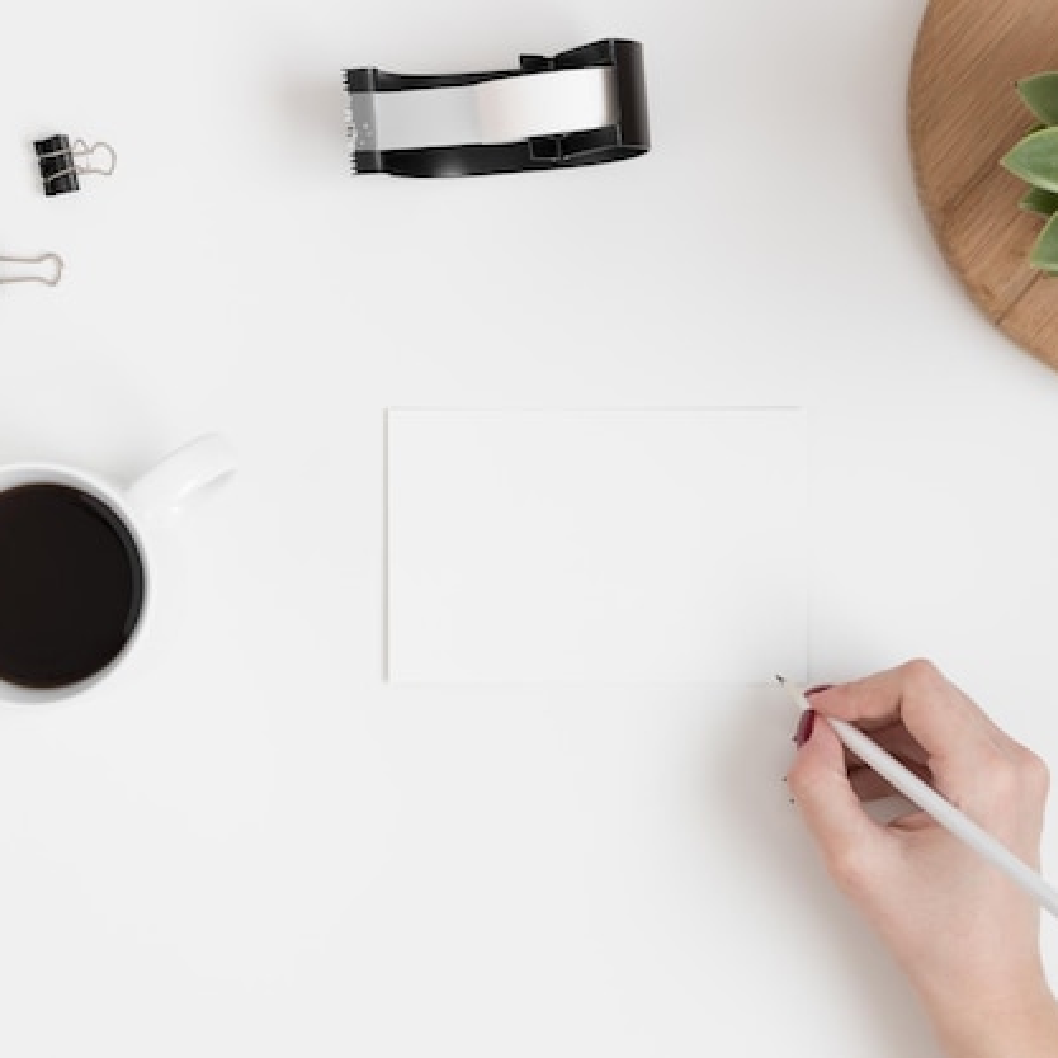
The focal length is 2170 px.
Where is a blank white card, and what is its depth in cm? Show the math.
Location: (594, 546)
Endpoints: (386, 546), (803, 541)
Size in the image = √((803 - 386)² + (546 - 541)²) = 417 px
Physical size ≈ 15.0 cm
Distance = focal length · physical size / size in the image = 2170 · 15.0 / 417 = 78.1 cm
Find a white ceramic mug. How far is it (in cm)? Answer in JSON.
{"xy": [46, 587], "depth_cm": 74.6}
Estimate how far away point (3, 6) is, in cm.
77.9
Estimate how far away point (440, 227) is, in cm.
77.8
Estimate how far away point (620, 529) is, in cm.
78.1
